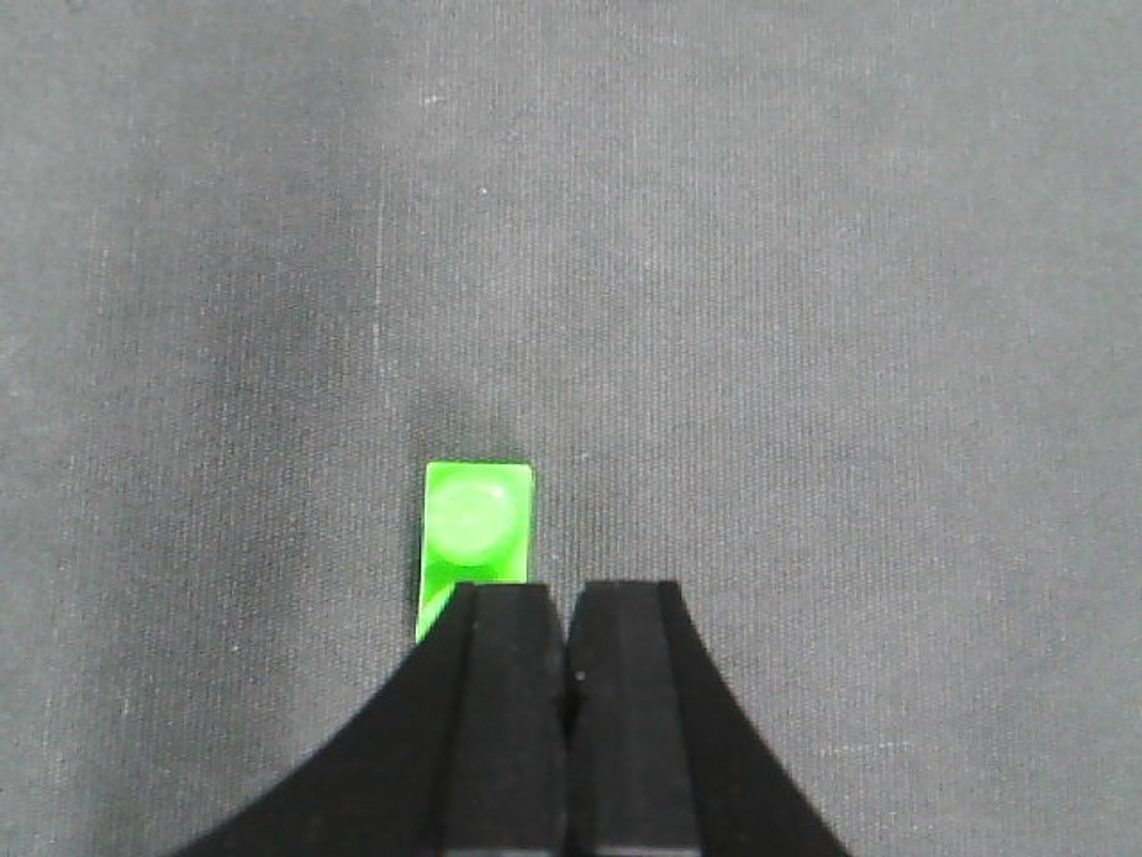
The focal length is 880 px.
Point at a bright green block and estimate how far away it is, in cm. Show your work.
Location: (477, 504)
Edge pixels: (421, 550), (528, 556)
Size in pixels = √((528 - 421)² + (556 - 550)²) = 107 px
Physical size ≈ 2.9 cm
Distance from the camera = focal length · physical size / size in pixels = 880 · 2.9 / 107 = 23.9 cm
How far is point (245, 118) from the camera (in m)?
0.310
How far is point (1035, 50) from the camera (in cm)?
31.3
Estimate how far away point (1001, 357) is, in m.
0.299
